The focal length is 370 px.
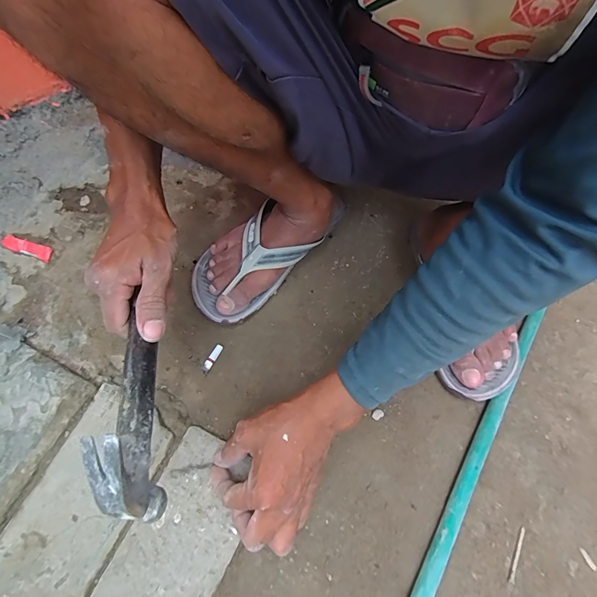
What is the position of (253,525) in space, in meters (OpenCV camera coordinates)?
(-0.041, 0.200, 0.340)

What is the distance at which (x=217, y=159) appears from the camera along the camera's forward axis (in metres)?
0.33

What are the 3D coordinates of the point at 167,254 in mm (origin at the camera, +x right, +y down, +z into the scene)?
(-115, -40, 323)

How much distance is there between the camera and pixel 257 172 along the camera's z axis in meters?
0.38

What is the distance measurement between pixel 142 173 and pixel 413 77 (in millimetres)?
250

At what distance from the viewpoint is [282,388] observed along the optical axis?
1.486 ft

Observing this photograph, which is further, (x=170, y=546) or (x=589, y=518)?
(x=589, y=518)

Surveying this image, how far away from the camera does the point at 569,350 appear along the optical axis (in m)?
0.51

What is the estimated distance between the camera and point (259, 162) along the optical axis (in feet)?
1.19

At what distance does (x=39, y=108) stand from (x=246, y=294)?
50.4 cm

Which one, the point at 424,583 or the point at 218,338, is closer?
the point at 424,583

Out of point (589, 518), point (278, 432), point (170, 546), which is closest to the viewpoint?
point (278, 432)

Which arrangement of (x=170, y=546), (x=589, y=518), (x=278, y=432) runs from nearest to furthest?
1. (x=278, y=432)
2. (x=170, y=546)
3. (x=589, y=518)

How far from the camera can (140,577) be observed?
35.2 cm

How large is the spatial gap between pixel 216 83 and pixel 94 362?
355 millimetres

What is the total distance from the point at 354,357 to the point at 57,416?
31.8 centimetres

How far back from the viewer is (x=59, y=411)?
39.5 cm

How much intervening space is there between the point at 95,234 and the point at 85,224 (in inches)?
0.93

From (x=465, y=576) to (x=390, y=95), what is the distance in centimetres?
45.3

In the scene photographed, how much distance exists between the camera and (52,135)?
0.59 metres

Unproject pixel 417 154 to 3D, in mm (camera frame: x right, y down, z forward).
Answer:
(127, -154, 390)

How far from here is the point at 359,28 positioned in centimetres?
28.5
